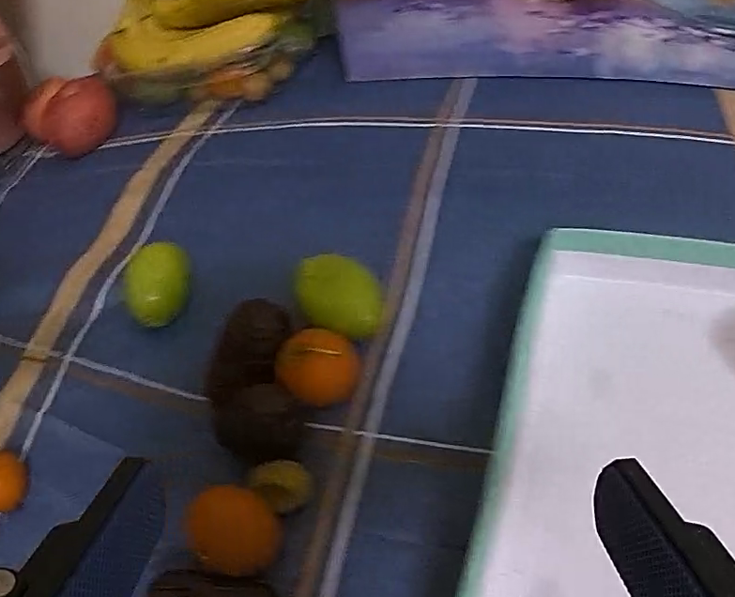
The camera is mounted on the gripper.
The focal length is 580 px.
(1) Along the viewing direction, how far away is the surface at x=370, y=395 in inches? Tell me briefly.
Solution: About 10.3 inches.
(2) Which is nearer in depth, the surface at x=118, y=387 or the surface at x=540, y=90? Tell me briefly.
Solution: The surface at x=118, y=387, it seems.
(3) For this image, determine the depth of the surface at x=722, y=367. [inches] Tell me briefly.
Solution: Around 8.8 inches.
